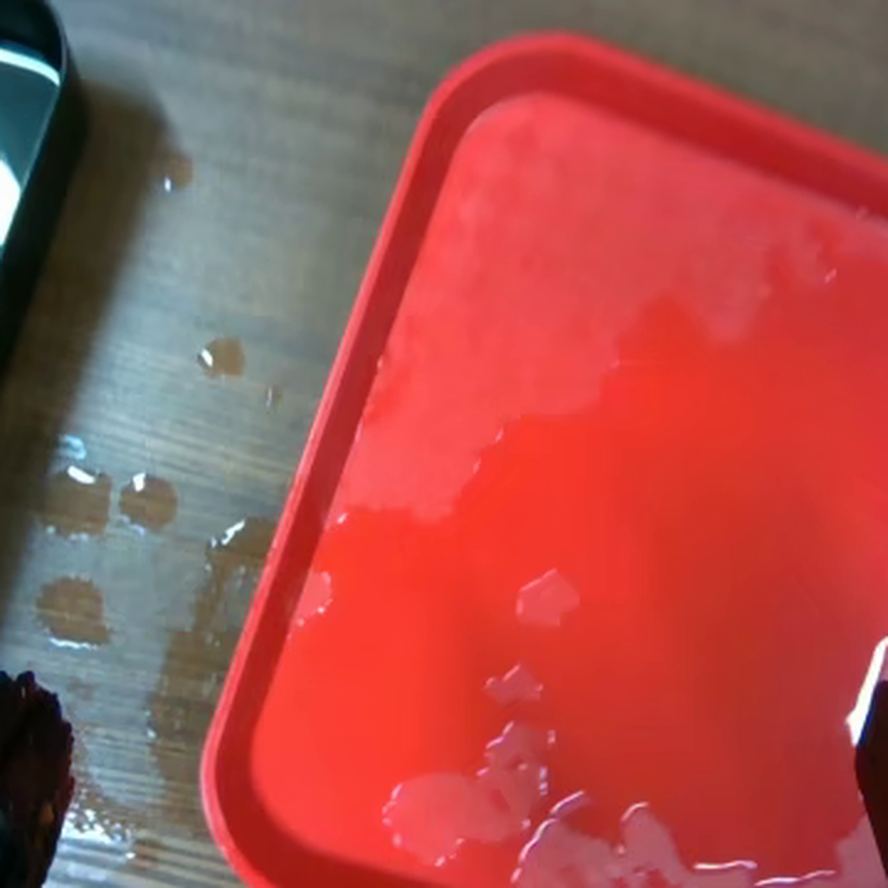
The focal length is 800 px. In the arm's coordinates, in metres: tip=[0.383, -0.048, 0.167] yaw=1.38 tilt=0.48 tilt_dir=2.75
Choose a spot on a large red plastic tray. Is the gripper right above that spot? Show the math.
Large red plastic tray: pixel (783, 435)
Spot straight below the gripper: (404, 554)
Error right in the picture ≈ 0.133 m
Error up in the picture ≈ 0.042 m
Picture right, in the arm's axes = (cos(yaw), sin(yaw)) = (cos(1.38), sin(1.38)) = (0.190, 0.982)
Picture up, in the arm's axes = (-sin(yaw), cos(yaw)) = (-0.982, 0.190)
Move = error right × picture right + error up × picture up = 0.133 × (0.190, 0.982) + 0.042 × (-0.982, 0.190) = (-0.016, 0.139) m
Target = tip + move = (0.383, -0.048) + (-0.016, 0.139) = (0.367, 0.091) m
Distance to move = √((-0.016)² + 0.139²) = 0.140 m
Lined up (within 0.02 m)? 0.140 ≥ 0.02, so no
